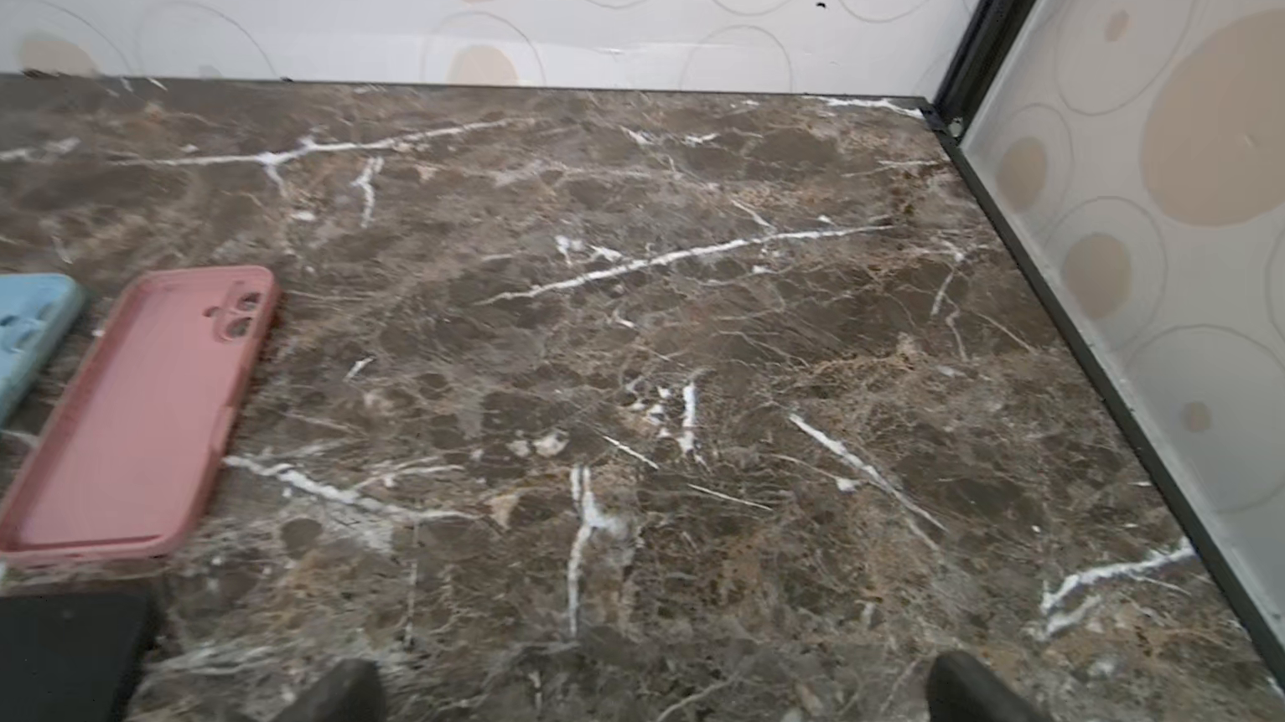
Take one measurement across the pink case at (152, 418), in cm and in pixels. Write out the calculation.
Real size: about 15.7 cm
Edges: (73, 560), (240, 265)
Apparent size = sqrt((240 - 73)^2 + (560 - 265)^2) = 339 px
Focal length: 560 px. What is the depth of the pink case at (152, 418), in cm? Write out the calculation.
Distance from the camera = focal length * real size / apparent size = 560 * 15.7 / 339 = 25.9 cm
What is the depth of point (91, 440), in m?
0.259
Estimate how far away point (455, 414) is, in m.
0.280
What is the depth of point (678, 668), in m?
0.221
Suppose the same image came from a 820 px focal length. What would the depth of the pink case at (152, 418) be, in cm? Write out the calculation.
Distance from the camera = focal length * real size / apparent size = 820 * 15.7 / 339 = 38.0 cm
